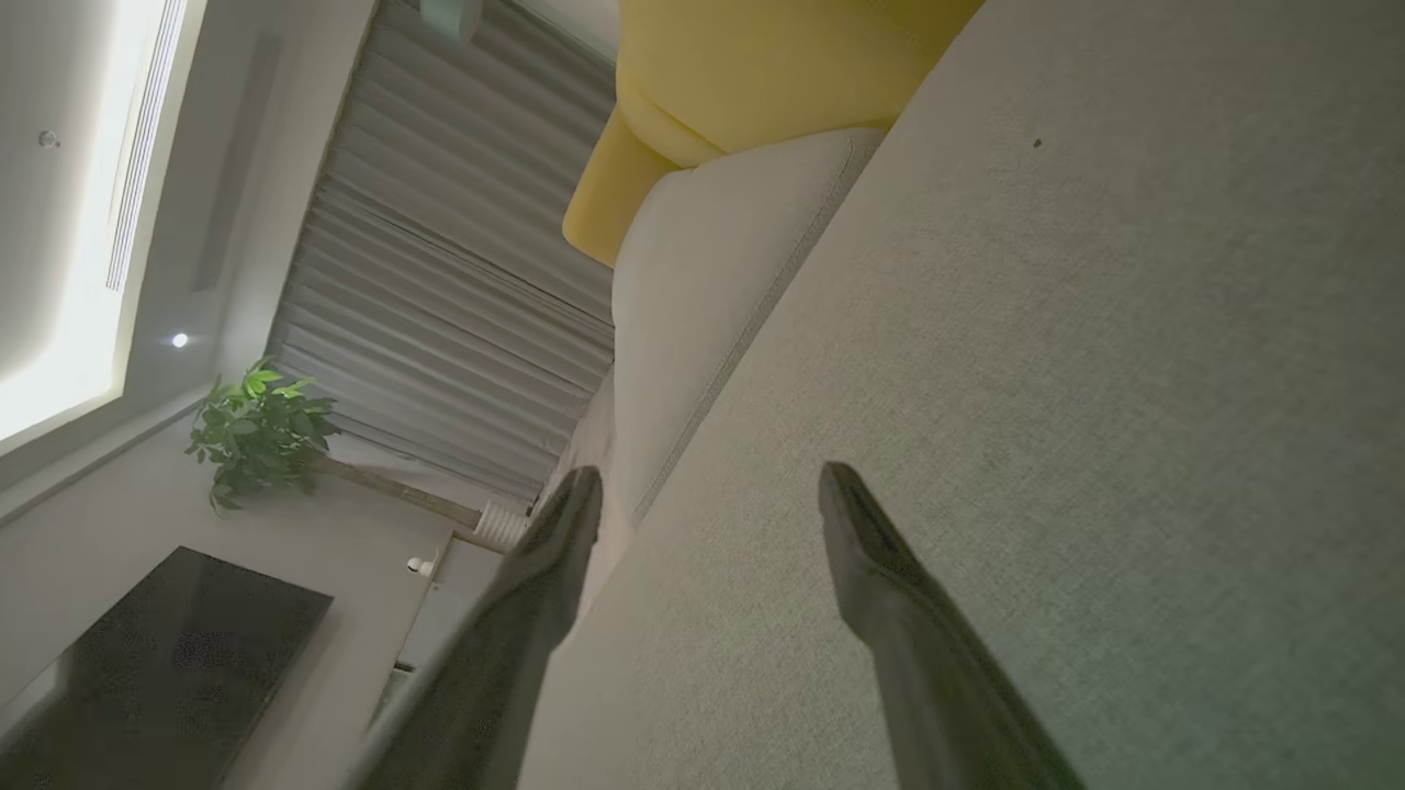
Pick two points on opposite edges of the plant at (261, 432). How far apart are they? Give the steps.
True span ≈ 63.3 cm
Edge pixels: (240, 383), (286, 486)
Span in the image = √((286 − 240)² + (486 − 383)²) = 113 px
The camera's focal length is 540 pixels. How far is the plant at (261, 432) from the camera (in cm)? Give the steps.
Depth = focal length × true span / span in the image = 540 × 63.3 / 113 = 302.5 cm
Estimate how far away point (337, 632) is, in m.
2.597
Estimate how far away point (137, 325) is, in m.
2.633
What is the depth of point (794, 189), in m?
0.600
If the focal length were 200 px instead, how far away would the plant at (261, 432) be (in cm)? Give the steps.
Depth = focal length × true span / span in the image = 200 × 63.3 / 113 = 112.0 cm
